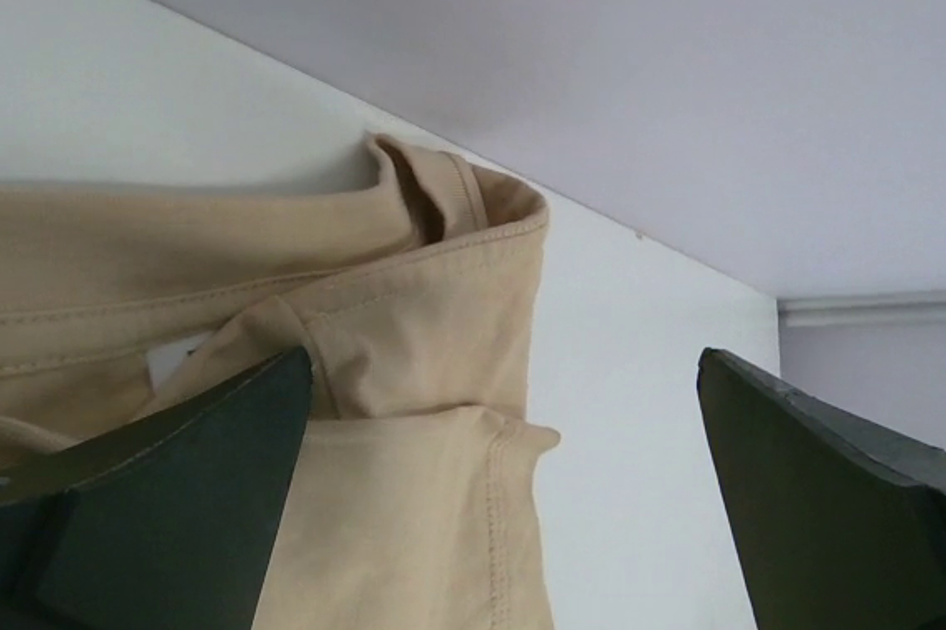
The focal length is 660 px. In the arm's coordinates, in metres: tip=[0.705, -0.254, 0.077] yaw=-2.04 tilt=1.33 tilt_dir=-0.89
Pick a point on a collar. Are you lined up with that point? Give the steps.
Collar: pixel (458, 203)
Where the gripper would land if lowered vertically: (377, 373)
Gap right in the picture ≈ 0.038 m
Gap up in the picture ≈ 0.057 m
Picture right, in the arm's axes = (cos(yaw), sin(yaw)) = (cos(-2.04), sin(-2.04)) = (-0.452, -0.892)
Picture up, in the arm's axes = (-sin(yaw), cos(yaw)) = (0.892, -0.452)
Move = gap right · picture right + gap up · picture up = 0.038 · (-0.452, -0.892) + 0.057 · (0.892, -0.452) = (0.034, -0.060) m
New position = tip + move = (0.705, -0.254) + (0.034, -0.060) = (0.739, -0.314) m
Length of the move = √(0.034² + (-0.060)²) = 0.069 m
Lined up (within 0.02 m)? 0.069 ≥ 0.02, so no
